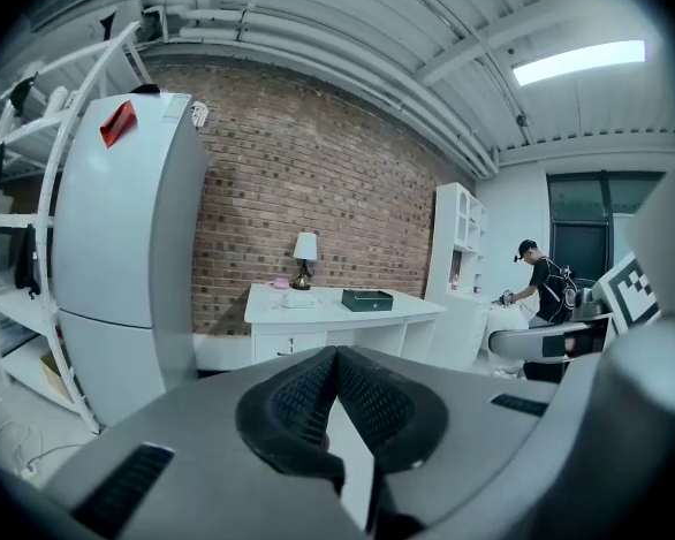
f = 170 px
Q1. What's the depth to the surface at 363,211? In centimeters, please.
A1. About 150.2 cm

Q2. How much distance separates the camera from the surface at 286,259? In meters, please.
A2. About 1.254 m

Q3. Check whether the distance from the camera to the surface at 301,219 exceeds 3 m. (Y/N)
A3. N

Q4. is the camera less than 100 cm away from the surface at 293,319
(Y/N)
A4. Y

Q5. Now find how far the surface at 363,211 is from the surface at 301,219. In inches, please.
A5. About 22.7 in

